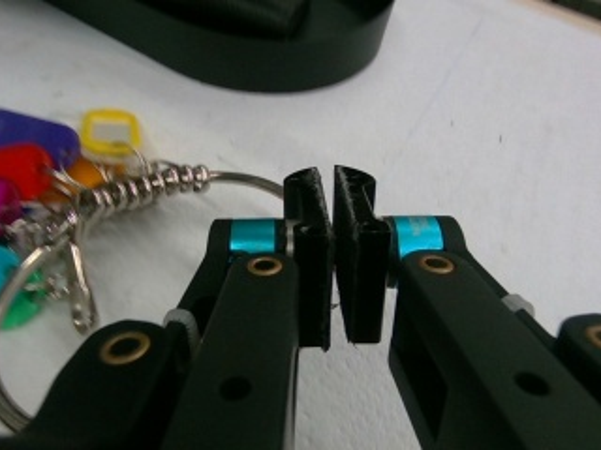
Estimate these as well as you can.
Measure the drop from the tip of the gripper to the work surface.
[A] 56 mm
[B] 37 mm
B
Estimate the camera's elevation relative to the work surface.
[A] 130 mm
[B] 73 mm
A
